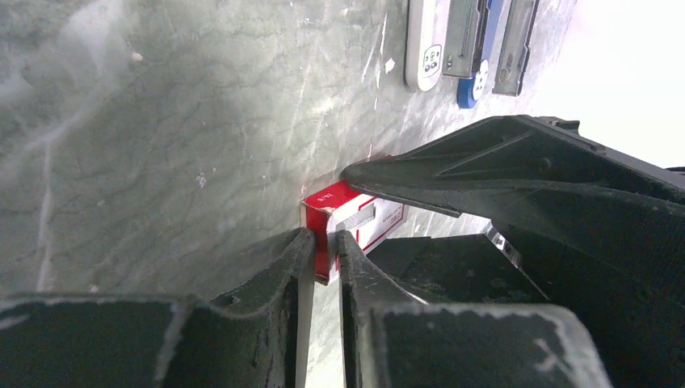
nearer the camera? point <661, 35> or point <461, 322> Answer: Point <461, 322>
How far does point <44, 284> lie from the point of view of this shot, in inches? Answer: 3.0 in
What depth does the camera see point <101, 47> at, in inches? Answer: 2.8 in
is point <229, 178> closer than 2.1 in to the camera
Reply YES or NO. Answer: NO
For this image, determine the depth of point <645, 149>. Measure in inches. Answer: 24.0 in
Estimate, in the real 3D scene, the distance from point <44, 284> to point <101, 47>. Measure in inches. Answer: 2.1 in
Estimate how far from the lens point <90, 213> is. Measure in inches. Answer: 3.1 in
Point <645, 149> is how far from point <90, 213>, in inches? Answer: 31.6 in
